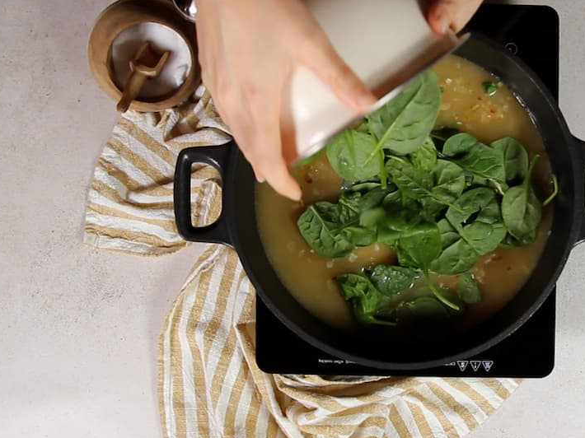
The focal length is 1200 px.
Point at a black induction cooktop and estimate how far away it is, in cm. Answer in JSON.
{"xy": [529, 336], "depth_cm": 116.4}
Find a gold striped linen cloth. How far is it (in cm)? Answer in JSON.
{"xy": [217, 355], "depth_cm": 121.5}
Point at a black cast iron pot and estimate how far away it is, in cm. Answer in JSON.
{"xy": [427, 337], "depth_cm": 113.0}
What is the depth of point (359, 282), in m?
1.109
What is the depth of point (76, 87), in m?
1.264
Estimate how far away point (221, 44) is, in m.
0.747
